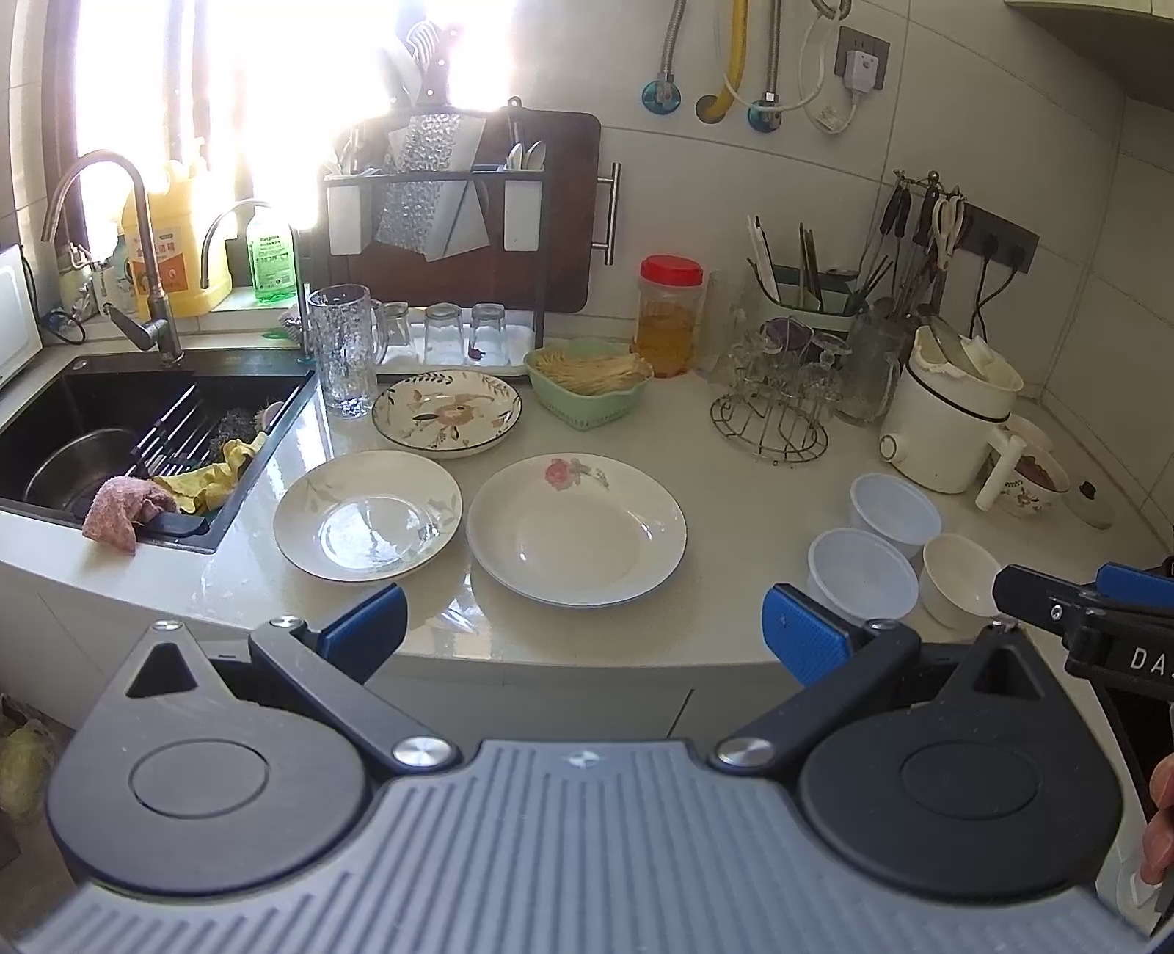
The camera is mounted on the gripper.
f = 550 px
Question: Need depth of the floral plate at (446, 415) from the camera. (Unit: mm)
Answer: Roughly 675 mm from the viewpoint.

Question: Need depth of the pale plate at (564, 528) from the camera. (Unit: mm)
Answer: Roughly 539 mm from the viewpoint.

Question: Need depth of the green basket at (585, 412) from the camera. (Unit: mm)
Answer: Roughly 660 mm from the viewpoint.

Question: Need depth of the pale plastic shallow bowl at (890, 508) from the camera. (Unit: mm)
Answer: Roughly 596 mm from the viewpoint.

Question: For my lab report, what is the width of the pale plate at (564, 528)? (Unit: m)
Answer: It's about 0.202 m across.

